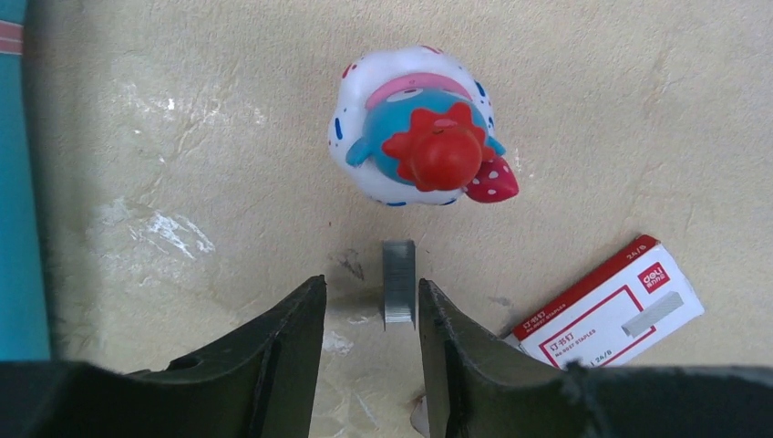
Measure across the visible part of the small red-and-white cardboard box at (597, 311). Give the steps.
Actual size ~ 4.0 cm
Edge pixels: (577, 283), (631, 358)
Size in pixels = sqrt((631 - 577)**2 + (358 - 283)**2) = 92 px
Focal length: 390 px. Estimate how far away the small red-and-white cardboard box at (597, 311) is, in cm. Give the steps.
Distance = focal length * actual size / size in pixels = 390 * 4.0 / 92 = 17.0 cm
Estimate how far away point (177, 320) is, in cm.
15.8
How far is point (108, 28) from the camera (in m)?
0.131
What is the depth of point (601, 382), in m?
0.033
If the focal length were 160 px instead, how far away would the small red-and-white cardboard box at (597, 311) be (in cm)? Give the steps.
Distance = focal length * actual size / size in pixels = 160 * 4.0 / 92 = 7.0 cm
